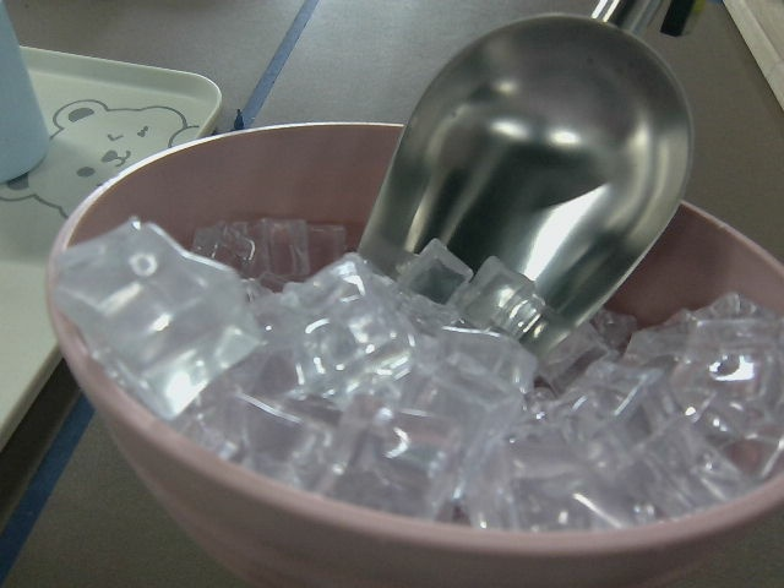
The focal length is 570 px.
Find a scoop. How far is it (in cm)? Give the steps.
Position in the image: (543, 158)
Endpoints: (428, 87), (670, 217)
Apparent size = √((670 − 428)² + (217 − 87)²) = 275 px
Real size ≈ 8.8 cm
Distance = focal length × real size / apparent size = 570 × 8.8 / 275 = 18.2 cm
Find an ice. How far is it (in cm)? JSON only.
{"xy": [162, 312], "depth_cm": 14.0}
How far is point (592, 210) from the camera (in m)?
0.182
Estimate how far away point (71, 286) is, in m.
0.136
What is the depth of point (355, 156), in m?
0.239
